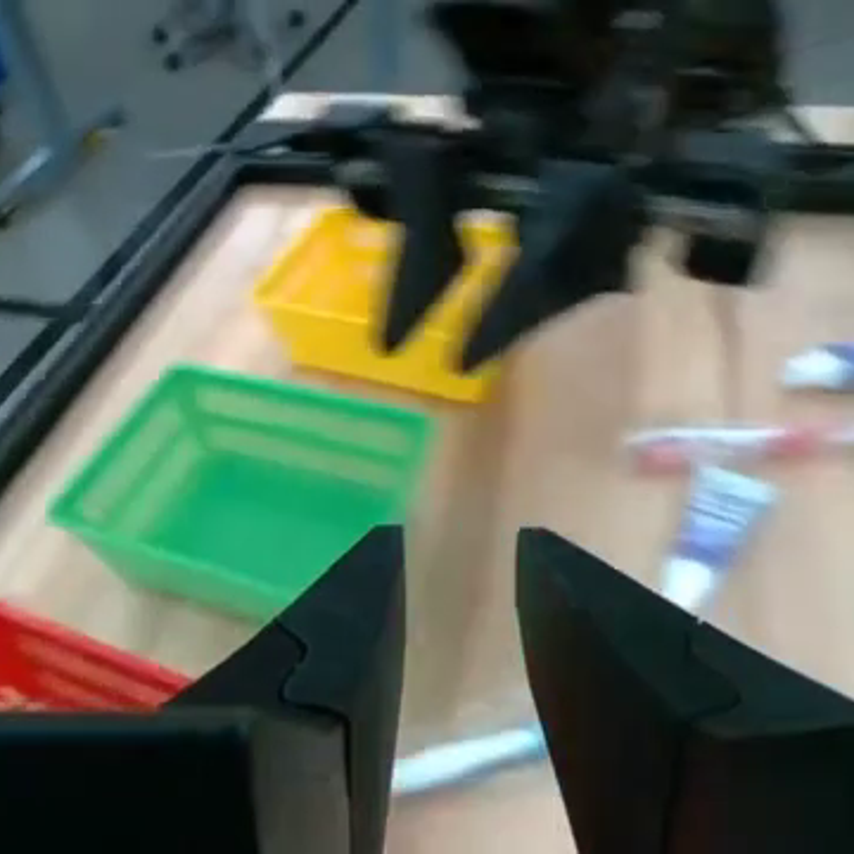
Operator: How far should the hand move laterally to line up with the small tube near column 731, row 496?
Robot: 15.6 centimetres right
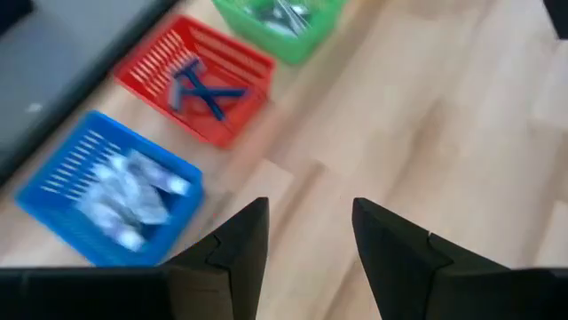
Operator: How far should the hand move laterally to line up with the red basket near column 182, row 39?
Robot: 14.0 centimetres left
